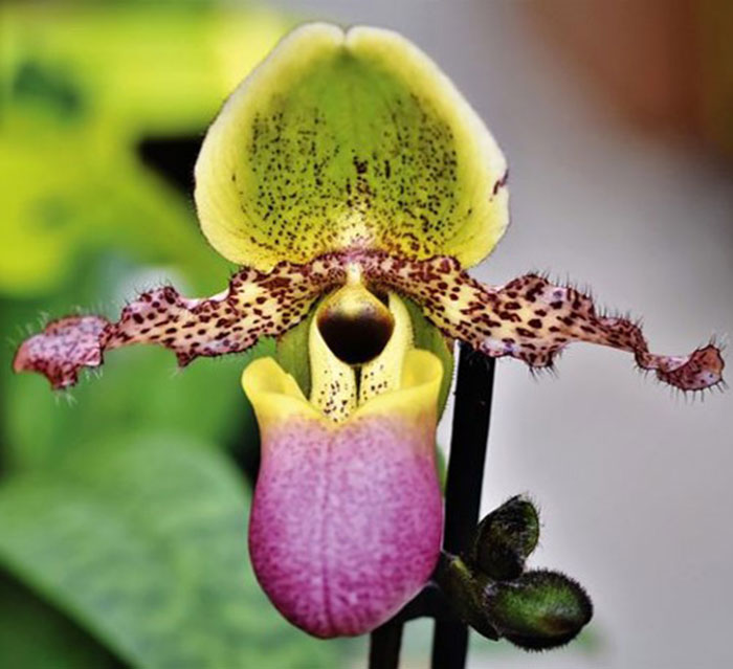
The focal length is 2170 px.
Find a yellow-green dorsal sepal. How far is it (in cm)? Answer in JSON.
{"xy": [349, 157], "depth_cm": 24.5}
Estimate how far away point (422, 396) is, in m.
0.244
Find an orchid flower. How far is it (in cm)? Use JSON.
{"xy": [355, 280], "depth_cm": 25.4}
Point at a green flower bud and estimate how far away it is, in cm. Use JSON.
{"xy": [537, 609], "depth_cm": 23.6}
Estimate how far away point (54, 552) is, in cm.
33.2
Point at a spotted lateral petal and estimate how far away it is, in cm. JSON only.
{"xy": [530, 318], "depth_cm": 25.2}
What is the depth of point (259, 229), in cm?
25.2
